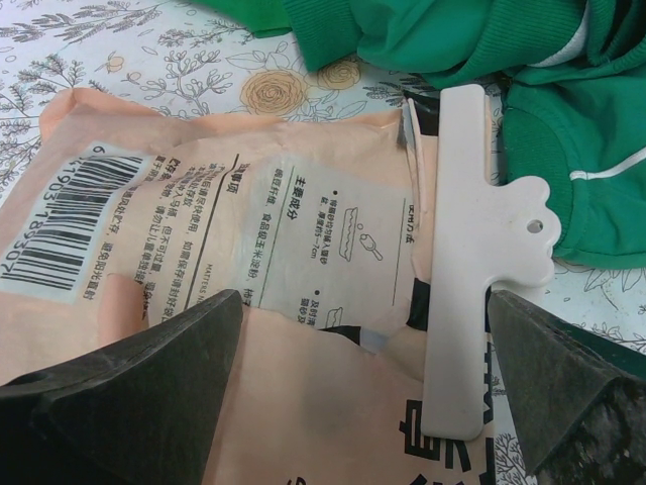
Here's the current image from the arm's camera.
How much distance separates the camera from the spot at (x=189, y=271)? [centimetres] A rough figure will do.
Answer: roughly 16 cm
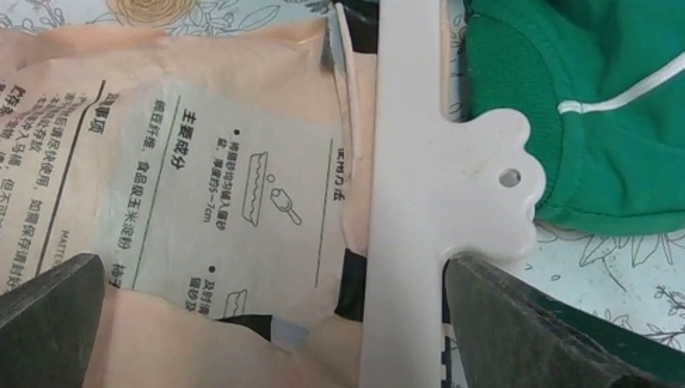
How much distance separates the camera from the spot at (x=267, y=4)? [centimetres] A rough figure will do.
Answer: roughly 26 cm
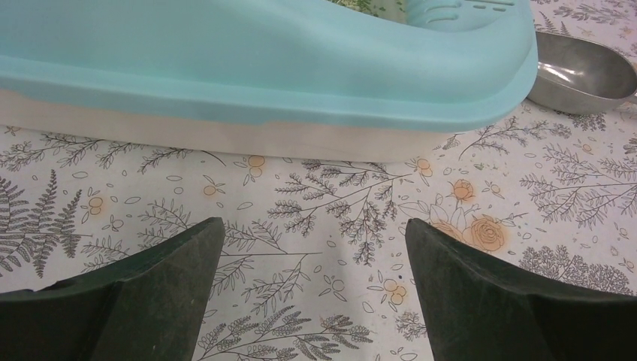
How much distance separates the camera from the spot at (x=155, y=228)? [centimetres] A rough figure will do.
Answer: roughly 22 cm
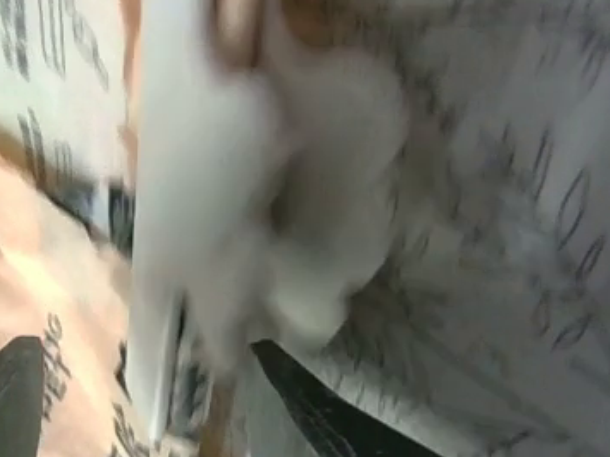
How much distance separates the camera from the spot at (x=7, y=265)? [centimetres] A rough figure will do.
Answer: roughly 20 cm
